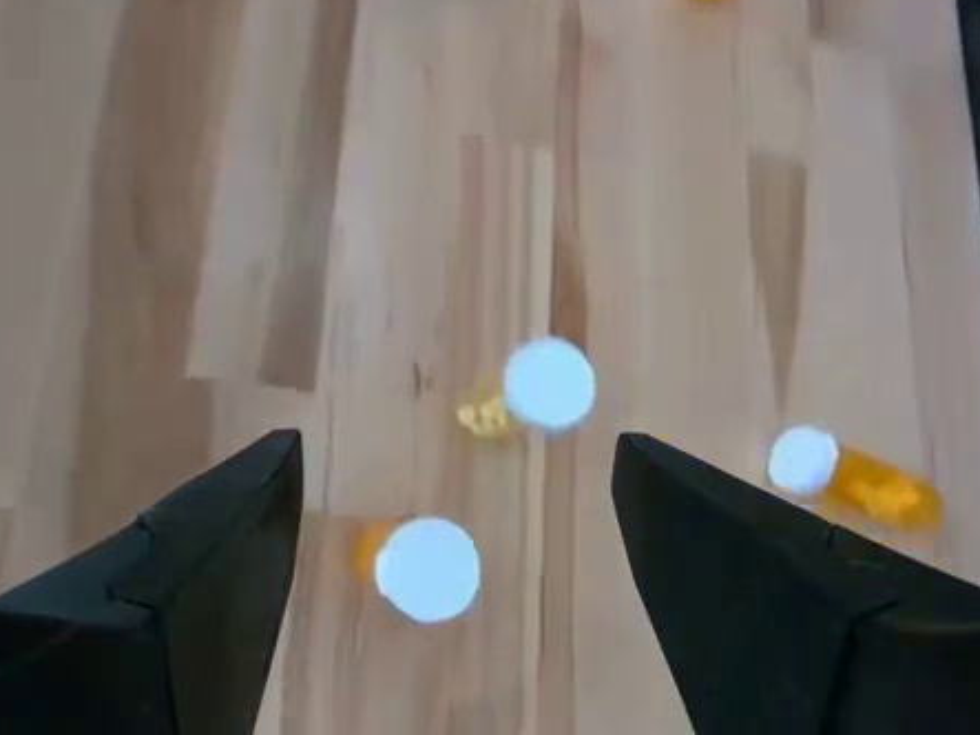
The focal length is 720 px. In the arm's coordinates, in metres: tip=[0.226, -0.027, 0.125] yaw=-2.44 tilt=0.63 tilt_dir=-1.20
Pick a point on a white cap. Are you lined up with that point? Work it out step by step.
White cap: at (430, 558)
Going straight down, the gripper lands at: (344, 495)
Offset right in the picture ≈ 0.014 m
Offset up in the picture ≈ -0.017 m
Picture right, in the arm's axes = (cos(yaw), sin(yaw)) = (cos(-2.44), sin(-2.44)) = (-0.764, -0.645)
Picture up, in the arm's axes = (-sin(yaw), cos(yaw)) = (0.645, -0.764)
Move = offset right * picture right + offset up * picture up = 0.014 * (-0.764, -0.645) + (-0.017) * (0.645, -0.764) = (-0.022, 0.004) m
Target = tip + move = (0.226, -0.027) + (-0.022, 0.004) = (0.204, -0.023) m
Distance to move = sqrt((-0.022)^2 + 0.004^2) = 0.022 m
Lined up (within 0.02 m)? 0.022 >= 0.02, so no
